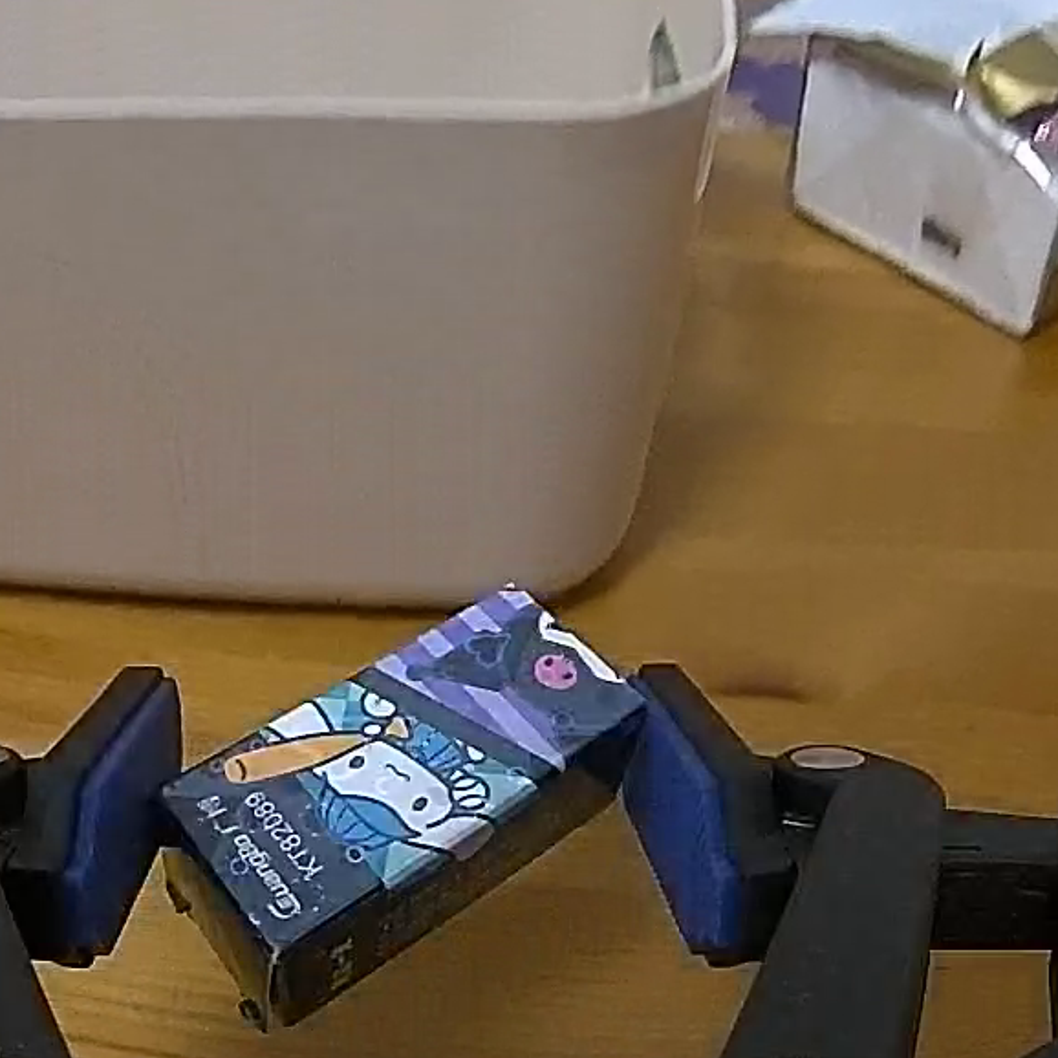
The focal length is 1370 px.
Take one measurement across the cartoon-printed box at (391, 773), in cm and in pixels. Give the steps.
Real size ≈ 2.5 cm
Edge pixels: (335, 684), (471, 899)
Size in the image = √((471 - 335)² + (899 - 684)²) = 254 px
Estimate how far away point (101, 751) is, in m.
0.112
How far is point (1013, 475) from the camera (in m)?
0.325
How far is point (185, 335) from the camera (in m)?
0.227
